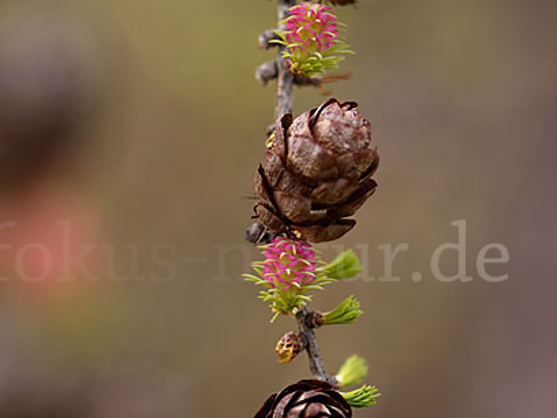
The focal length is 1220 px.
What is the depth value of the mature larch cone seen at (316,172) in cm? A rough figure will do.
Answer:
22 cm
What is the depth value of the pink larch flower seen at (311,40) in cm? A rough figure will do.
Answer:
23 cm
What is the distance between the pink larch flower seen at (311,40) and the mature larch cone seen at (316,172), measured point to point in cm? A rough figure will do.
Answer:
3 cm
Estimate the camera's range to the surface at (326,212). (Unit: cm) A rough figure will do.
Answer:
22 cm
